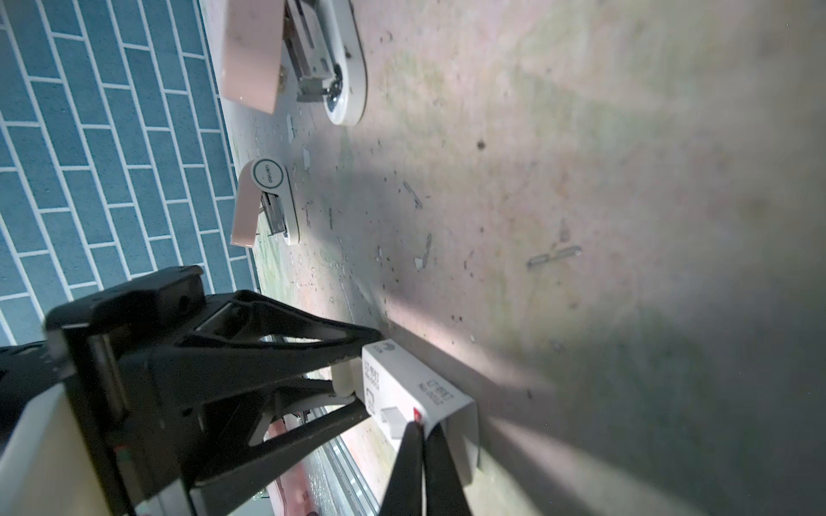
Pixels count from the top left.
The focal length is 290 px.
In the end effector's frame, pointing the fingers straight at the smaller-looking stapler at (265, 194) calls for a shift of 12.2 cm left and 3.3 cm up.
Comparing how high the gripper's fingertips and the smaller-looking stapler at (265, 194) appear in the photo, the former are lower.
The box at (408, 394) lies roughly 1.3 cm from the fingertips.
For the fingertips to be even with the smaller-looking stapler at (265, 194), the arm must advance 17.4 cm.
